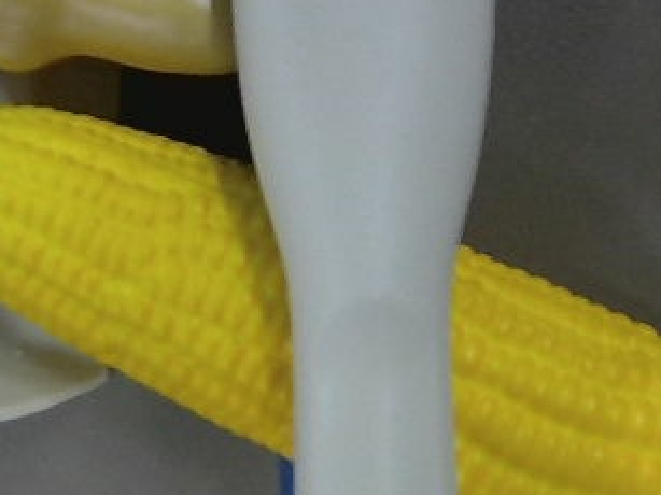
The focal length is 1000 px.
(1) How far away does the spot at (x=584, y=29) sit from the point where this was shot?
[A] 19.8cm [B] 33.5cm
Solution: [A] 19.8cm
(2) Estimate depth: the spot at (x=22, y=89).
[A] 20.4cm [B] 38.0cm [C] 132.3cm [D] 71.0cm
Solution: [A] 20.4cm
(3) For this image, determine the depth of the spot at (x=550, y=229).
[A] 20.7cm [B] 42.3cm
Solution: [A] 20.7cm
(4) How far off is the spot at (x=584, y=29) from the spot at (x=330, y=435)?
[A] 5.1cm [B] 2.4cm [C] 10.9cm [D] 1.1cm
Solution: [C] 10.9cm
